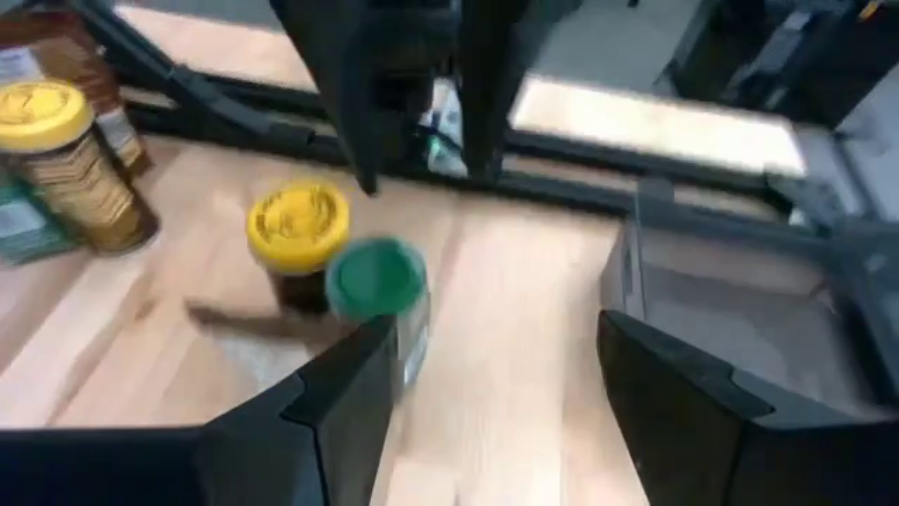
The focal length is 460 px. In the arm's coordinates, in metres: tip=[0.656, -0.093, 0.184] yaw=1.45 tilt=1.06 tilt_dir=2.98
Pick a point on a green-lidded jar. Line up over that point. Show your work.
Green-lidded jar: at (375, 279)
Where the gripper would land: (451, 497)
Offset right in the image ≈ -0.040 m
Offset up in the image ≈ 0.061 m
Image right, in the arm's axes = (cos(yaw), sin(yaw)) = (cos(1.45), sin(1.45)) = (0.121, 0.993)
Image up, in the arm's axes = (-sin(yaw), cos(yaw)) = (-0.993, 0.121)
Move = offset right × image right + offset up × image up = -0.040 × (0.121, 0.993) + 0.061 × (-0.993, 0.121) = (-0.065, -0.032) m
Target = tip + move = (0.656, -0.093) + (-0.065, -0.032) = (0.591, -0.125) m
Length of the move = √((-0.065)² + (-0.032)²) = 0.072 m
Lined up already (within 0.02 m)? 0.072 ≥ 0.02, so no
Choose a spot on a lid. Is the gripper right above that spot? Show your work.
Lid: at (45, 110)
Where the gripper would land: (451, 497)
Offset right in the image ≈ -0.223 m
Offset up in the image ≈ 0.155 m
Image right, in the arm's axes = (cos(yaw), sin(yaw)) = (cos(1.45), sin(1.45)) = (0.121, 0.993)
Image up, in the arm's axes = (-sin(yaw), cos(yaw)) = (-0.993, 0.121)
Move = offset right × image right + offset up × image up = -0.223 × (0.121, 0.993) + 0.155 × (-0.993, 0.121) = (-0.181, -0.203) m
Target = tip + move = (0.656, -0.093) + (-0.181, -0.203) = (0.475, -0.296) m
Length of the move = √((-0.181)² + (-0.203)²) = 0.272 m
Lined up (within 0.02 m)? 0.272 ≥ 0.02, so no
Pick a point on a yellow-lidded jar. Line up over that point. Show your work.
Yellow-lidded jar: at (51, 146)
Where the gripper would land: (451, 497)
Offset right in the image ≈ -0.220 m
Offset up in the image ≈ 0.141 m
Image right, in the arm's axes = (cos(yaw), sin(yaw)) = (cos(1.45), sin(1.45)) = (0.121, 0.993)
Image up, in the arm's axes = (-sin(yaw), cos(yaw)) = (-0.993, 0.121)
Move = offset right × image right + offset up × image up = -0.220 × (0.121, 0.993) + 0.141 × (-0.993, 0.121) = (-0.167, -0.201) m
Target = tip + move = (0.656, -0.093) + (-0.167, -0.201) = (0.489, -0.294) m
Length of the move = √((-0.167)² + (-0.201)²) = 0.261 m
Lined up already (within 0.02 m)? 0.261 ≥ 0.02, so no
